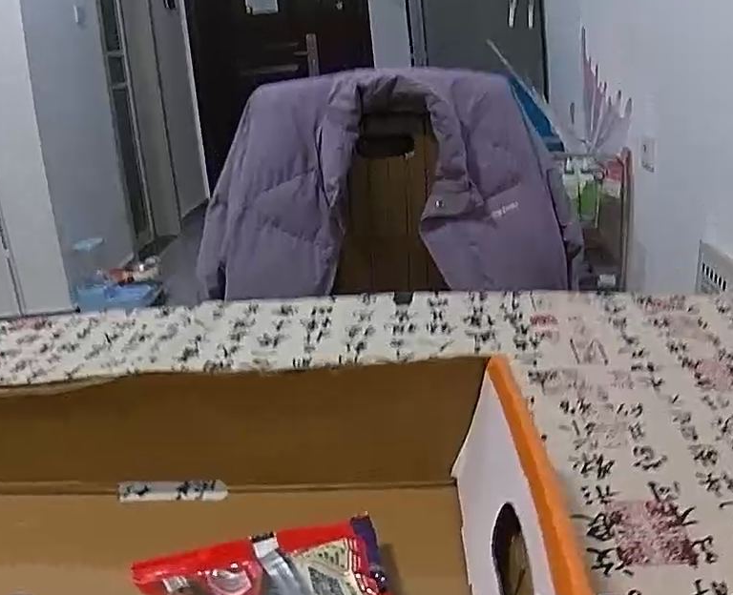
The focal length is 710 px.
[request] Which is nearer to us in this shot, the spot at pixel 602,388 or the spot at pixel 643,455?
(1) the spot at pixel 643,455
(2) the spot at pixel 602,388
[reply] 1
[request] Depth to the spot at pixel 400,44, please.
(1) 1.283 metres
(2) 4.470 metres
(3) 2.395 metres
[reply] 2
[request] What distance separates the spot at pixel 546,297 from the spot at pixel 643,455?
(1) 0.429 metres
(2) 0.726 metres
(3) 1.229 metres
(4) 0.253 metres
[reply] 4
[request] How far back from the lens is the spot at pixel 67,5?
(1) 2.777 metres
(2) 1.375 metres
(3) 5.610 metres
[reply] 1
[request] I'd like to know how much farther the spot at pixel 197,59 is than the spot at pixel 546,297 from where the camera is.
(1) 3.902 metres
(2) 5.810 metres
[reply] 1
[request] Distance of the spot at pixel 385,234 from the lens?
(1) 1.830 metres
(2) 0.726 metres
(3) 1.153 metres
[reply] 3
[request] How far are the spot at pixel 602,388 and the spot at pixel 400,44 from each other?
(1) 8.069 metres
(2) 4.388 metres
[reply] 2
